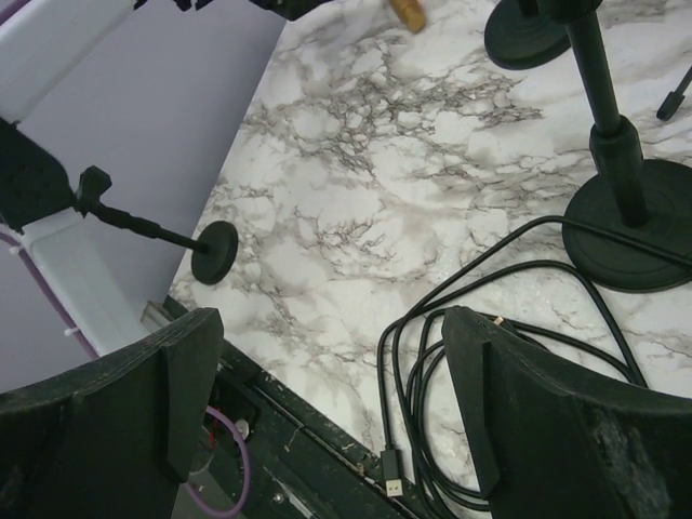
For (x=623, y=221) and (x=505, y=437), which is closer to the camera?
(x=505, y=437)

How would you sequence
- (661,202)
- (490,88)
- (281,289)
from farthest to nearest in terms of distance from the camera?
(281,289)
(490,88)
(661,202)

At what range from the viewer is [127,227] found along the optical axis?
59.3cm

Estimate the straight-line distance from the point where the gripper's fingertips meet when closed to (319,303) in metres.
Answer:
0.387

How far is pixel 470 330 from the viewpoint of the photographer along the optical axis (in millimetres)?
116

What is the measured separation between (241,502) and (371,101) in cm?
53.1

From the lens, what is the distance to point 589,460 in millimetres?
59

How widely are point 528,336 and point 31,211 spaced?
0.458 metres

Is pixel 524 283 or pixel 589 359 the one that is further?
pixel 524 283

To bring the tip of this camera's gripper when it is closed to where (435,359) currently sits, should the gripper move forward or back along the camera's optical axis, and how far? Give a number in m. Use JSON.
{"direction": "forward", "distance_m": 0.261}

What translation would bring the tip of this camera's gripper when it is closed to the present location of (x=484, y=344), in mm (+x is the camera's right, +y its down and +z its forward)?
(39, 0, -46)

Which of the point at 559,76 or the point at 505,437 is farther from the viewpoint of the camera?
the point at 559,76

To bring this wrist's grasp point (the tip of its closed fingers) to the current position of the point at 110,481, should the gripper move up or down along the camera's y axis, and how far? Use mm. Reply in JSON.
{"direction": "down", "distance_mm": 22}

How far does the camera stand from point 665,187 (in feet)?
1.059

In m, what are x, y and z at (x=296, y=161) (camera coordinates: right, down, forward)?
(-0.079, -0.152, 0.647)

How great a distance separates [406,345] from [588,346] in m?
0.170

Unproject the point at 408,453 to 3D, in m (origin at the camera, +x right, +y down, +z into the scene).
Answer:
(0.057, 0.184, 0.404)

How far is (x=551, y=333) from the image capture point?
0.350 m

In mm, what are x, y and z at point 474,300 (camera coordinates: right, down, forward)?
(120, 37, 408)

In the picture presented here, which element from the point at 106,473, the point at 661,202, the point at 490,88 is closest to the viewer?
the point at 106,473

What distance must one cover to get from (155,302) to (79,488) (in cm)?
80.5

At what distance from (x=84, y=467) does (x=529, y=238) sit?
1.278ft

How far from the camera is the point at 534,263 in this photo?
1.239 ft

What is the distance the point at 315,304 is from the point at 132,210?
1.367 ft

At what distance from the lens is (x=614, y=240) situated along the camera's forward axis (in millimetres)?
331

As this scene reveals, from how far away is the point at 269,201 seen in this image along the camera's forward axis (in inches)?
25.93

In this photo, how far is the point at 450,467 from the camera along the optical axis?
0.377 metres
